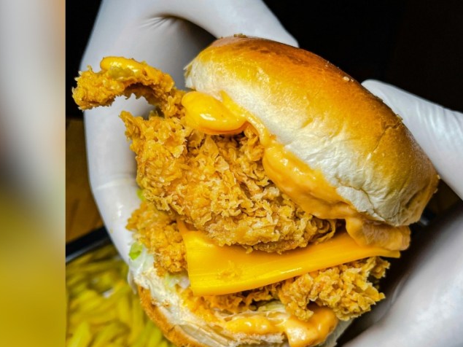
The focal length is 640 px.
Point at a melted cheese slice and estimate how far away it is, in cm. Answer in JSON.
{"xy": [261, 264], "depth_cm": 26.6}
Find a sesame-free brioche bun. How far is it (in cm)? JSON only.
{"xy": [321, 122], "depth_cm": 22.8}
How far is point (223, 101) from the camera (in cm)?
23.7
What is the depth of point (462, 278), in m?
0.29
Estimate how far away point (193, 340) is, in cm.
27.8
